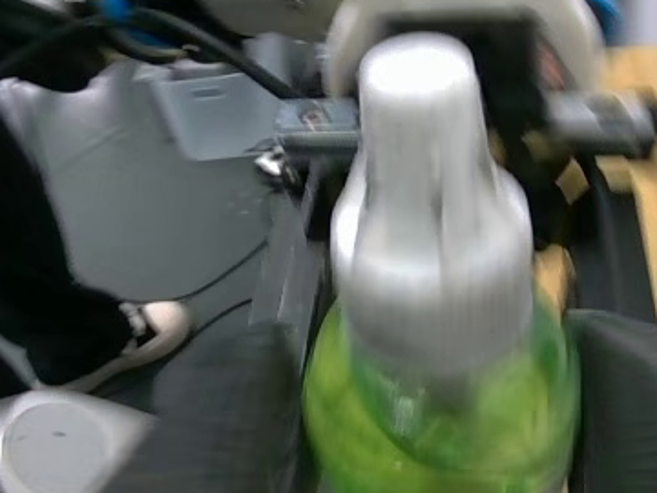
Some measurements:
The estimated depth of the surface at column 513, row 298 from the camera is 8.4 cm.
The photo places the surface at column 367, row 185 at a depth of 8.2 cm.
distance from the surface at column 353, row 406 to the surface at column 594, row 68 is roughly 9.3 cm
